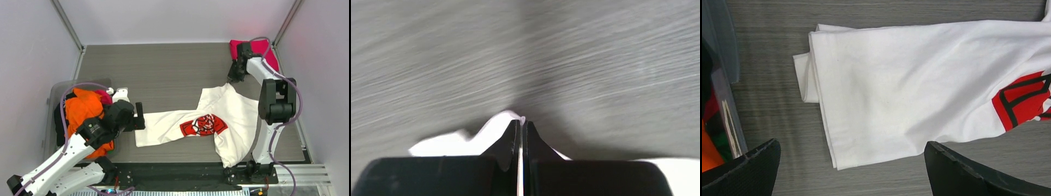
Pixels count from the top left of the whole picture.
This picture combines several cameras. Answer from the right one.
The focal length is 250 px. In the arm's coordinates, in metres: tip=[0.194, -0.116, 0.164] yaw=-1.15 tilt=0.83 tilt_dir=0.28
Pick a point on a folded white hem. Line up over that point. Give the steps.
Folded white hem: at (910, 90)
Where the gripper would land: (836, 124)
Offset right in the image ≈ 0.093 m
Offset up in the image ≈ 0.042 m
Image right, in the arm's axes = (cos(yaw), sin(yaw)) = (cos(-1.15), sin(-1.15)) = (0.408, -0.913)
Image up, in the arm's axes = (-sin(yaw), cos(yaw)) = (0.913, 0.408)
Move = offset right × image right + offset up × image up = 0.093 × (0.408, -0.913) + 0.042 × (0.913, 0.408) = (0.076, -0.068) m
Target = tip + move = (0.194, -0.116) + (0.076, -0.068) = (0.270, -0.184) m
Length of the move = √(0.076² + (-0.068)²) = 0.102 m
Lined up already (within 0.02 m)? 0.102 ≥ 0.02, so no
